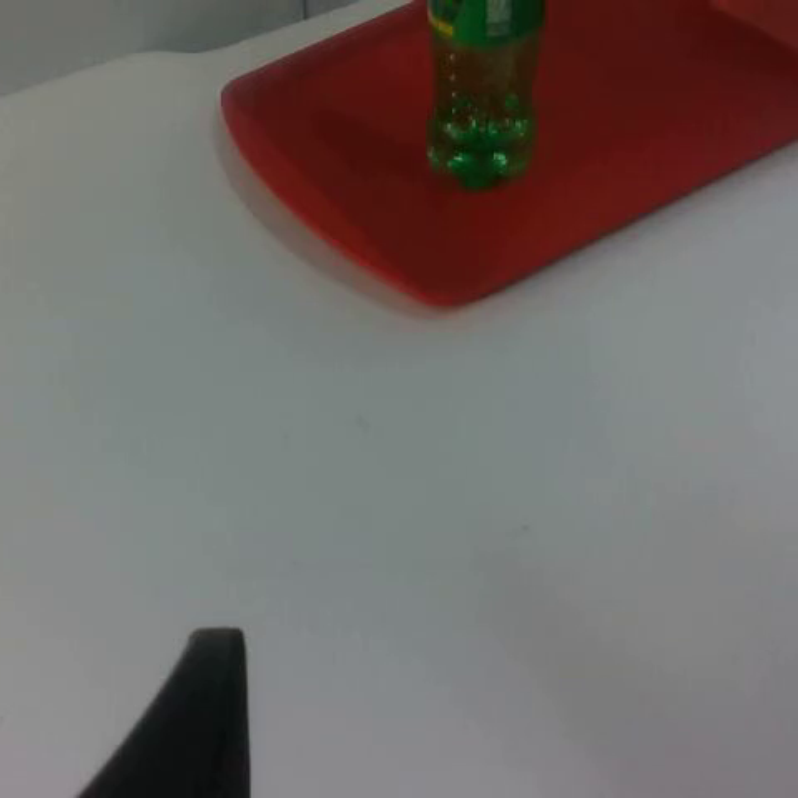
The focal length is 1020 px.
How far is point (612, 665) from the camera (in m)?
0.413
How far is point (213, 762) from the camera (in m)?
0.084
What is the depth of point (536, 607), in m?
0.433
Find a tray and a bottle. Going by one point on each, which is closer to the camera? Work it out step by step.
Tray: pixel (662, 92), depth ≈ 64.6 cm
Bottle: pixel (486, 40), depth ≈ 52.5 cm
Compare the depths: 52.5 < 64.6
Answer: bottle
